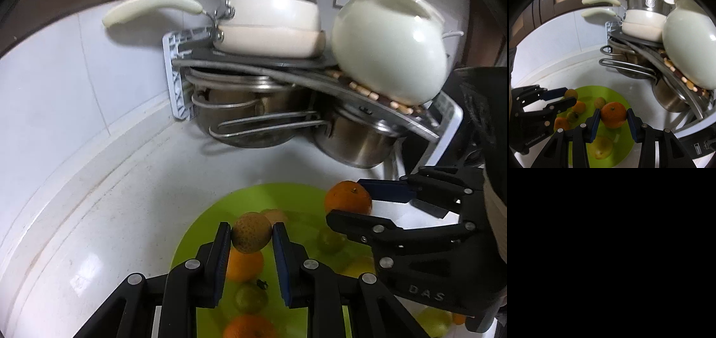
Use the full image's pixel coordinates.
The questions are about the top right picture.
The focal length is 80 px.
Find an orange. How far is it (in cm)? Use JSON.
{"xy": [613, 115], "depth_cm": 10.3}
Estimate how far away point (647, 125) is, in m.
0.075
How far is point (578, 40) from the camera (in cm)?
27.0
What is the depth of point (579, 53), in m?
0.309
